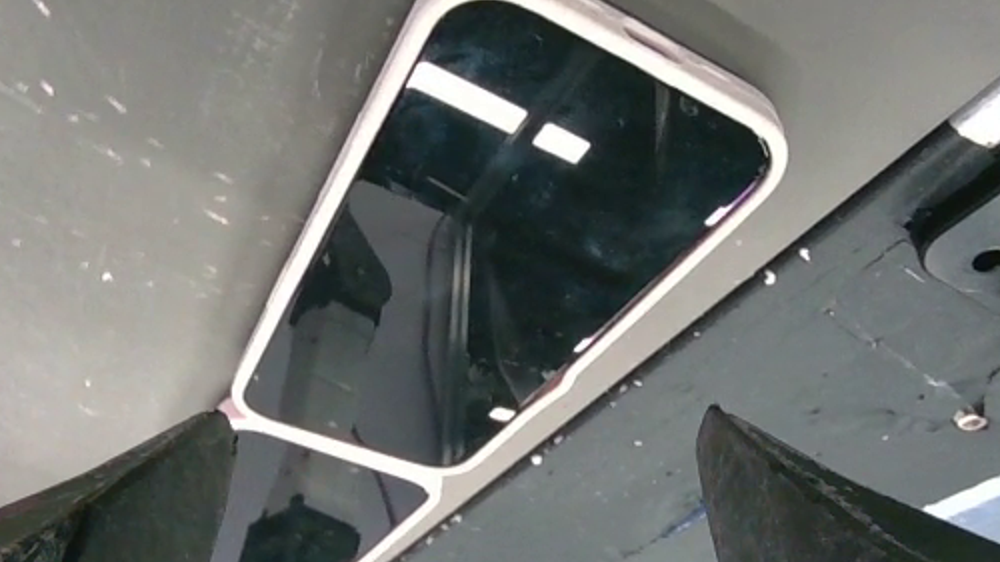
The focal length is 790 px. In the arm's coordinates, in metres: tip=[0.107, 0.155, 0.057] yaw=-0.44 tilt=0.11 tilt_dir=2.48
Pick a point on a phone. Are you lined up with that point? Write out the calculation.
Phone: pixel (547, 163)
Going straight down, the gripper lands at: (488, 276)
Gap right in the image ≈ 0.010 m
Gap up in the image ≈ 0.032 m
Image right, in the arm's axes = (cos(yaw), sin(yaw)) = (cos(-0.44), sin(-0.44)) = (0.905, -0.426)
Image up, in the arm's axes = (-sin(yaw), cos(yaw)) = (0.426, 0.905)
Move = gap right × image right + gap up × image up = 0.010 × (0.905, -0.426) + 0.032 × (0.426, 0.905) = (0.023, 0.025) m
Goal = tip + move = (0.107, 0.155) + (0.023, 0.025) = (0.130, 0.180) m
Length of the move = √(0.023² + 0.025²) = 0.034 m
Lined up (within 0.02 m)? 0.034 ≥ 0.02, so no
